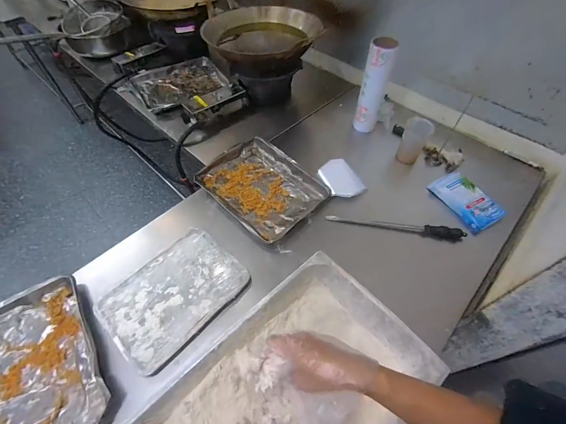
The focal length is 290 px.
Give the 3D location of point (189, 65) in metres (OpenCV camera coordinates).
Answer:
(-0.452, -0.709, 1.391)

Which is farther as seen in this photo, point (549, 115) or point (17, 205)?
point (17, 205)

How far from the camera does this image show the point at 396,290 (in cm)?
85.4

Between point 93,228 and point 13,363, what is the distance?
141.1cm

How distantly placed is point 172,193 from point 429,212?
1687 mm

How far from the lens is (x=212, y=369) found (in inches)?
22.90

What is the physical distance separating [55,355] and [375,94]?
115.5cm

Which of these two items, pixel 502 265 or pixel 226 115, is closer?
pixel 502 265

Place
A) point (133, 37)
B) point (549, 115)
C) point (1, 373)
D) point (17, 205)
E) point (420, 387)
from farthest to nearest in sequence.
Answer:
point (17, 205) → point (133, 37) → point (549, 115) → point (1, 373) → point (420, 387)

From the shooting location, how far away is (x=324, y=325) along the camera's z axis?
0.689 meters

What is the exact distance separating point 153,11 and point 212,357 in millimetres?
1661

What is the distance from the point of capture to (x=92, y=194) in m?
2.065

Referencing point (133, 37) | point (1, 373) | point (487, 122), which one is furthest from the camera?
point (133, 37)

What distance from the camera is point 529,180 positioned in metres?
1.020

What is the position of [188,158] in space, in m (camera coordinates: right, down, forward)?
(-0.364, -0.210, 1.125)

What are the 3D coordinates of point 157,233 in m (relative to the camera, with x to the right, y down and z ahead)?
(-0.384, 0.066, 0.893)

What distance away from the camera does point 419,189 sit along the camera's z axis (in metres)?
1.091

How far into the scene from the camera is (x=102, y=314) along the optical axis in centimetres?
70.5

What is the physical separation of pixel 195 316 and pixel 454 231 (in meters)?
0.723

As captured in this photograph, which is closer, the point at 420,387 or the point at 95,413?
the point at 420,387

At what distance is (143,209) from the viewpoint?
78.27 inches

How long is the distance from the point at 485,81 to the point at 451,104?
14.3 centimetres

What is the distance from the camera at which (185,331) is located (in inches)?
27.01
